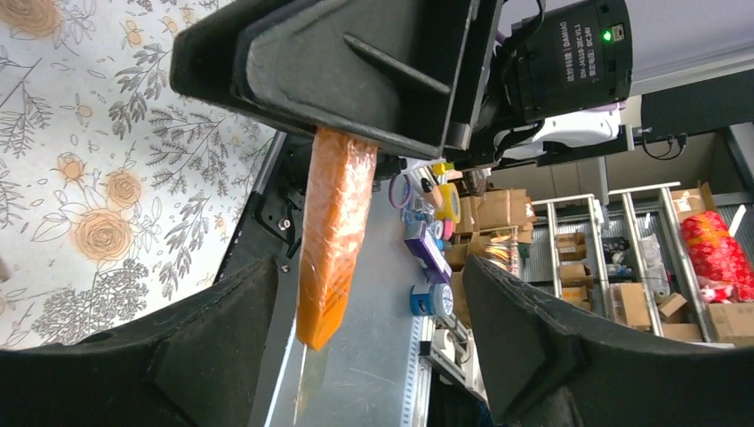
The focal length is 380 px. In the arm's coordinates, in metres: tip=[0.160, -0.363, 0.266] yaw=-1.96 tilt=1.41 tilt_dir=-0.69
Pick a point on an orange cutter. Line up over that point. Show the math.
Orange cutter: at (334, 231)
Going straight down, the gripper lands at: (59, 304)
Gap right in the picture: about -0.026 m (as if seen from straight overhead; perspective puts the point's pixel right of the landing spot)
Gap up in the picture: about 0.007 m
Picture right, in the arm's axes = (cos(yaw), sin(yaw)) = (cos(-1.96), sin(-1.96)) = (-0.379, -0.925)
Picture up, in the arm's axes = (-sin(yaw), cos(yaw)) = (0.925, -0.379)
Move = gap right * picture right + gap up * picture up = -0.026 * (-0.379, -0.925) + 0.007 * (0.925, -0.379) = (0.016, 0.021) m
Goal = tip + move = (0.160, -0.363) + (0.016, 0.021) = (0.176, -0.342) m
Length of the move = sqrt(0.016^2 + 0.021^2) = 0.026 m
Lined up already (within 0.02 m)? 0.026 >= 0.02, so no
